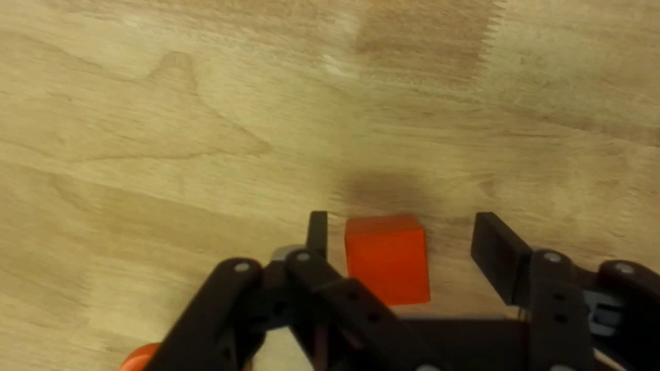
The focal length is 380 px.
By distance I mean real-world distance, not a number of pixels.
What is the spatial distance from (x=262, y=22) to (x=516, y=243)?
0.461 ft

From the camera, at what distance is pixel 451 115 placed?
17.2 centimetres

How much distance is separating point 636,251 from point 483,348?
140mm

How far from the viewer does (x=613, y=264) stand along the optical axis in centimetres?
11.5

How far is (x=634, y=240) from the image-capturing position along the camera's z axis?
0.175 meters

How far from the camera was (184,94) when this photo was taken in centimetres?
17.9

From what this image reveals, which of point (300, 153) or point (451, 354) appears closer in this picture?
point (451, 354)

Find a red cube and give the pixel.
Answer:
[390,265]

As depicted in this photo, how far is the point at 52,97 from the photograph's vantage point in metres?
0.183

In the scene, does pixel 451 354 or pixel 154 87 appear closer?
pixel 451 354

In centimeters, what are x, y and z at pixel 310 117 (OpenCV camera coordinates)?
(-1.0, -3.3, 17.6)

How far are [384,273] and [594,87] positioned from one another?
0.123 m

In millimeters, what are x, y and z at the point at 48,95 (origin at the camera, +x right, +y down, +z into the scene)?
(-137, -45, 183)

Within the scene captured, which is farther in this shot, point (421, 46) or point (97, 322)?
point (97, 322)

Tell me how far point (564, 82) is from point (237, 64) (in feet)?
0.482

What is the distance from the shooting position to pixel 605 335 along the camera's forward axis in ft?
0.377

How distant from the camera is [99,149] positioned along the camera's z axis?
0.607ft

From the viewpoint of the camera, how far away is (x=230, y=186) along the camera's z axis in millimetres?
183
